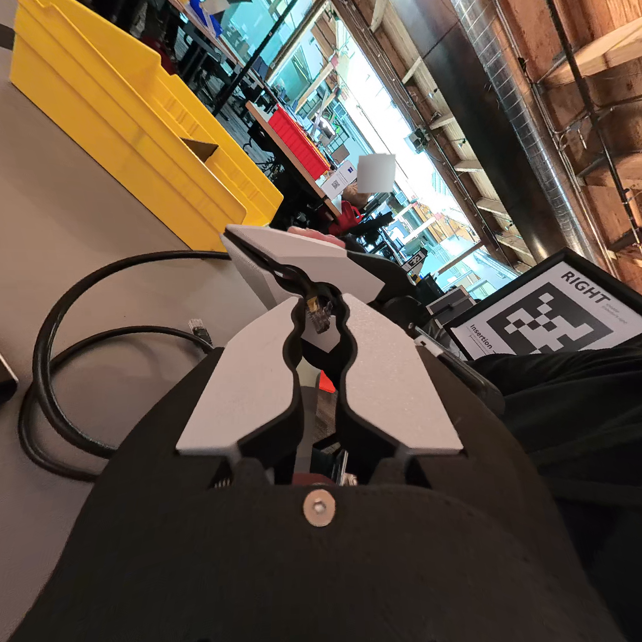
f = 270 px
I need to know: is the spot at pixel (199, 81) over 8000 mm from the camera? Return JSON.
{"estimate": false}
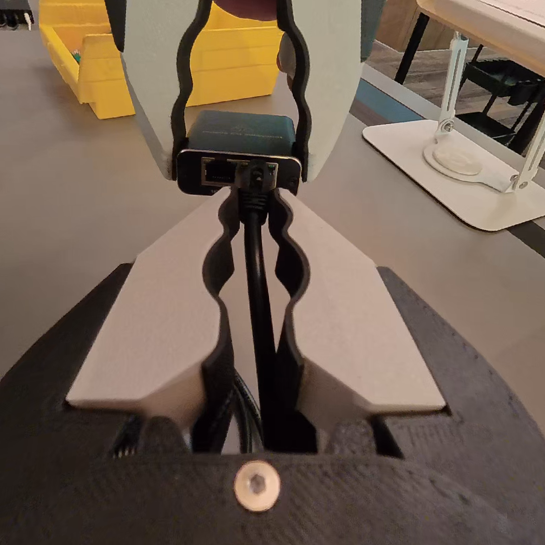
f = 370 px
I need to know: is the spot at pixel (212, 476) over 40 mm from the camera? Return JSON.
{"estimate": true}
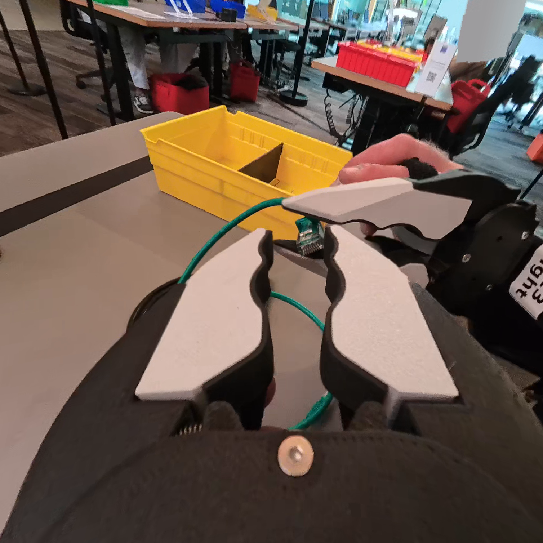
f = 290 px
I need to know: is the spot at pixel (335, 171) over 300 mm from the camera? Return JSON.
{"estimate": true}
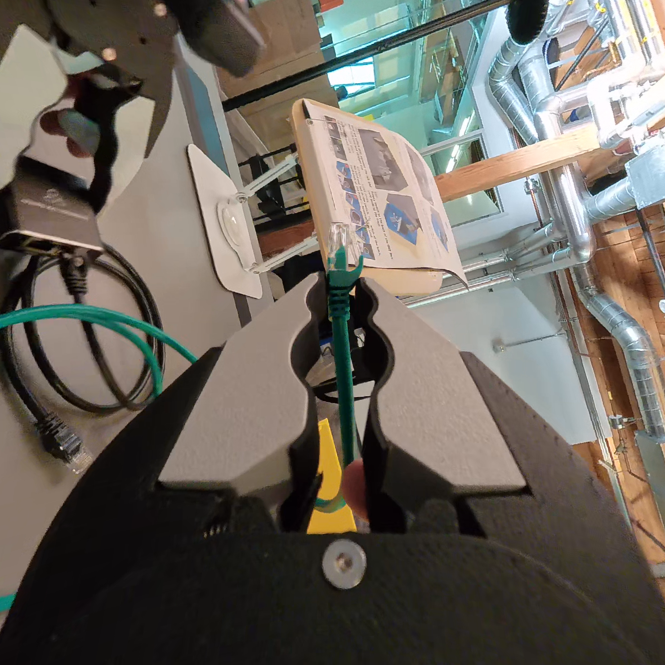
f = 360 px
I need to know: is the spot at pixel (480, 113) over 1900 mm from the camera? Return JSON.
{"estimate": true}
